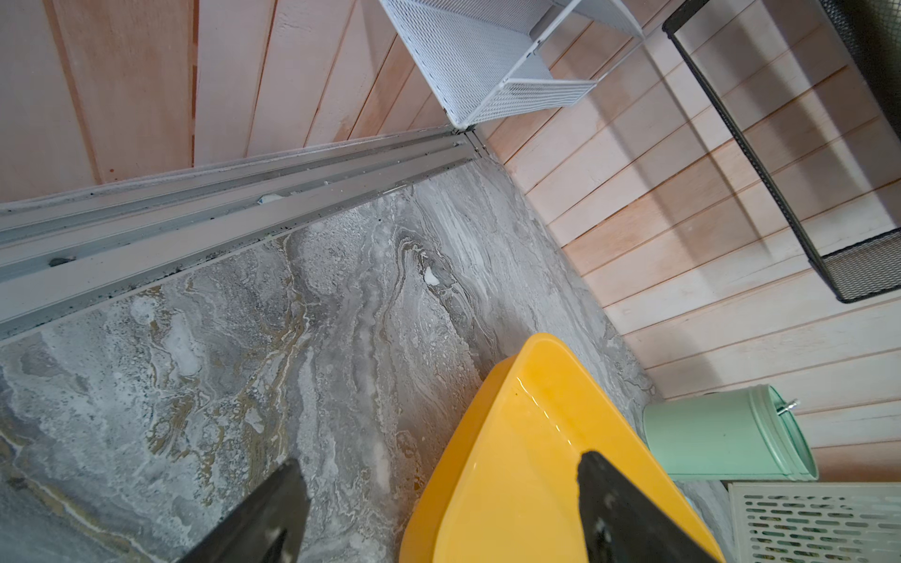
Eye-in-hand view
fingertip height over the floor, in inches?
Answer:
The drop is 6.3 inches.
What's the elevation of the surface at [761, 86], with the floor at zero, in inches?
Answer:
It's 11.7 inches up.
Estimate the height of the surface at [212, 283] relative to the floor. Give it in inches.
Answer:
Its height is 0.0 inches.
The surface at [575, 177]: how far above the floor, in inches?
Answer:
Its height is 2.9 inches.
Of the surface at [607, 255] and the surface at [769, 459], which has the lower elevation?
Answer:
It's the surface at [607, 255].
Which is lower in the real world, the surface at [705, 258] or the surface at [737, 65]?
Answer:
It's the surface at [705, 258].
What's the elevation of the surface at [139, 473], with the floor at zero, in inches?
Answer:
It's 0.0 inches up.
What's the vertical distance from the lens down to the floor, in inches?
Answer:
The camera is at 9.8 inches.
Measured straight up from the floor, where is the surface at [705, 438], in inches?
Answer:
Its height is 2.9 inches.
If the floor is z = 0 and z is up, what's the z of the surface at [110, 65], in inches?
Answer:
It's 2.1 inches up.
